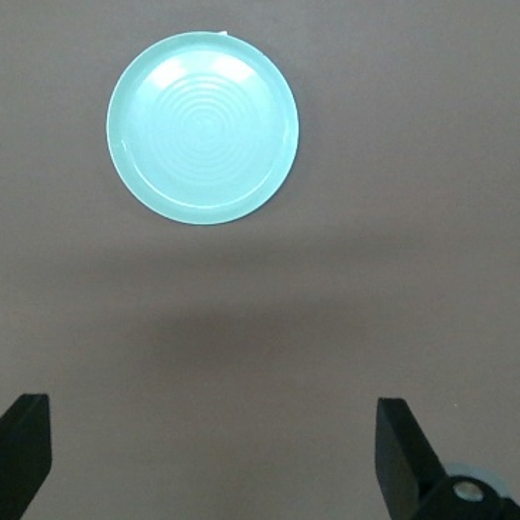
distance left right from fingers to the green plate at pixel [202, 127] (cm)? 3.7 centimeters to the left or so.
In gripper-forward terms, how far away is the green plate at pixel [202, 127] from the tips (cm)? 38.7 centimeters along the approach axis.
